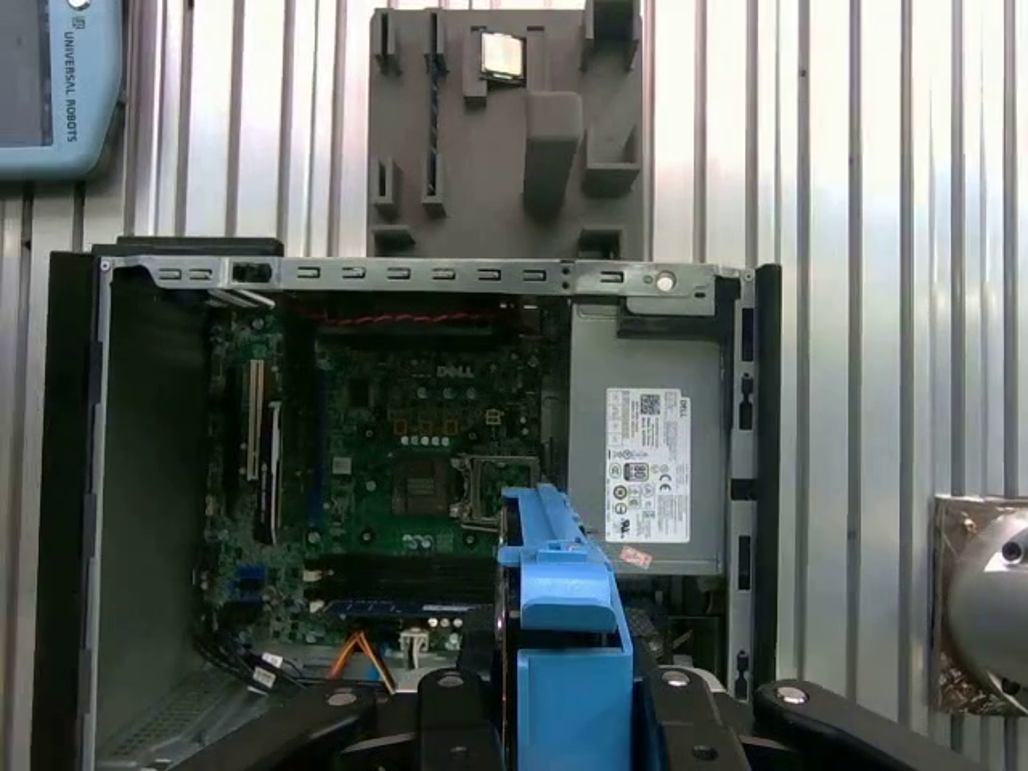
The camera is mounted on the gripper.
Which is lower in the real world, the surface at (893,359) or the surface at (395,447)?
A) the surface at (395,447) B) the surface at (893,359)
B) the surface at (893,359)
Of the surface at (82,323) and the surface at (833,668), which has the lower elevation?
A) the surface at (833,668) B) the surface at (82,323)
A) the surface at (833,668)
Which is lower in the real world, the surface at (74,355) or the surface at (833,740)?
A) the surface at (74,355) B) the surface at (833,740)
A) the surface at (74,355)
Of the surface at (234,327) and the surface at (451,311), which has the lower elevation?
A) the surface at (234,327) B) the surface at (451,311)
A) the surface at (234,327)
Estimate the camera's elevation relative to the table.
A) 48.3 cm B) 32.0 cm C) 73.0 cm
A) 48.3 cm
